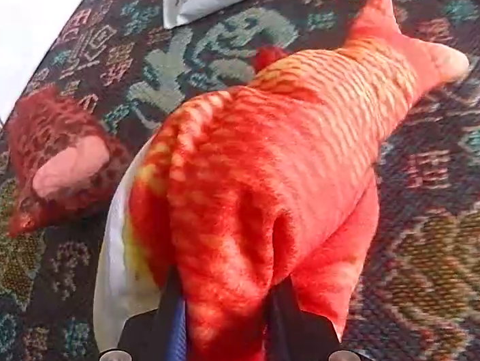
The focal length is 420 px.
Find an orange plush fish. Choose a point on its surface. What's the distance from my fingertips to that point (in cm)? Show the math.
Where the fingertips would meet: pixel (226, 288), depth ≈ 12.9 cm
Orange plush fish: pixel (276, 156), depth ≈ 11.0 cm
Ahead = object depth - fingertip depth = 11.0 - 12.9 = -1.9 cm
Right of the fingertips ≈ 1.3 cm
Down from the fingertips ≈ -4.0 cm
Distance = √(ahead² + right² + down²) = √((-1.9)² + 1.3² + (-4.0)²) = 4.6 cm
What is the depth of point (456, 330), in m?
0.132
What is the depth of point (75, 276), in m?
0.217
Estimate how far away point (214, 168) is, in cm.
11.0
